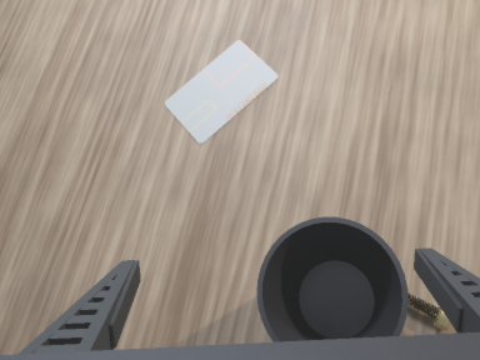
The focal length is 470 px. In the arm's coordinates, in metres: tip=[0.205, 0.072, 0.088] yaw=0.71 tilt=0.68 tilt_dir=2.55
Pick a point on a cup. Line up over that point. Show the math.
Cup: at (331, 284)
Where the gripper would land if lowered straight down: (320, 297)
Error right in the image: about 0.009 m
Error up in the image: about 0.008 m
Image right, in the arm's axes = (cos(yaw), sin(yaw)) = (cos(0.71), sin(0.71)) = (0.758, 0.652)
Image up, in the arm's axes = (-sin(yaw), cos(yaw)) = (-0.652, 0.758)
Move = error right * image right + error up * image up = 0.009 * (0.758, 0.652) + 0.008 * (-0.652, 0.758) = (0.002, 0.012) m
Goal = tip + move = (0.205, 0.072) + (0.002, 0.012) = (0.207, 0.084) m
Distance to move = sqrt(0.002^2 + 0.012^2) = 0.012 m
Lined up before moving (within 0.02 m)? 0.012 < 0.02, so yes
